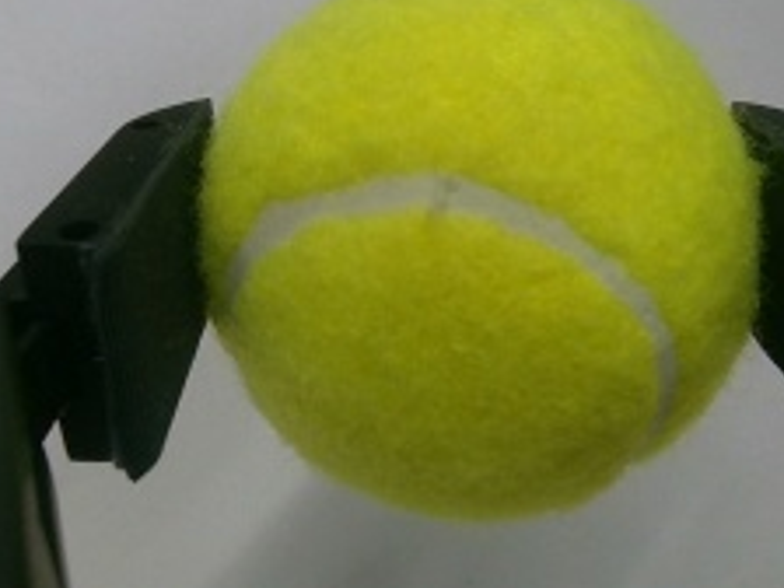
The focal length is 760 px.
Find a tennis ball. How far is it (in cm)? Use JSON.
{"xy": [484, 190], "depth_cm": 7.5}
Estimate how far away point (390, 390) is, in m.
0.083
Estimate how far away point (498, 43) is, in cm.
8.0
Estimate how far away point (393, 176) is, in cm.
7.8
